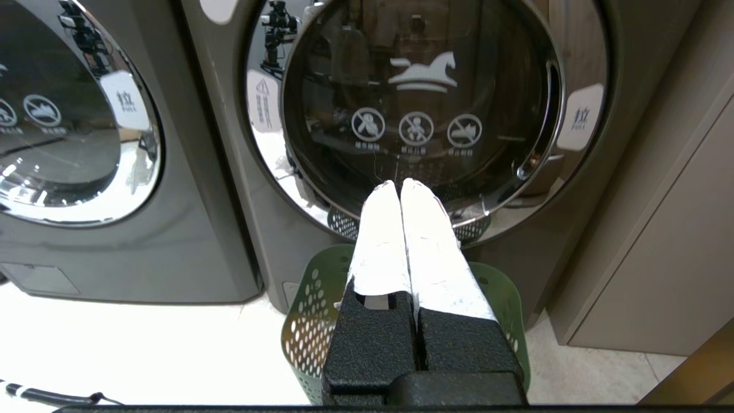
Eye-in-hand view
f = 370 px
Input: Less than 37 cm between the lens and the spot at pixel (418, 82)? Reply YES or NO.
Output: NO
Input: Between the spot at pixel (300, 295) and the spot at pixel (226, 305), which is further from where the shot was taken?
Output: The spot at pixel (226, 305)
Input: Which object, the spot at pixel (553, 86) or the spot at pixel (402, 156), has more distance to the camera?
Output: The spot at pixel (402, 156)
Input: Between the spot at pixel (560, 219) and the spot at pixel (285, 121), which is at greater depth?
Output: The spot at pixel (560, 219)
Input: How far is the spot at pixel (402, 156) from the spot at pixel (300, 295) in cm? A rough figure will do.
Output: 30 cm
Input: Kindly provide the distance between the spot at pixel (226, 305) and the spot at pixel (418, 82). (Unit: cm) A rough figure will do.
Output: 77 cm
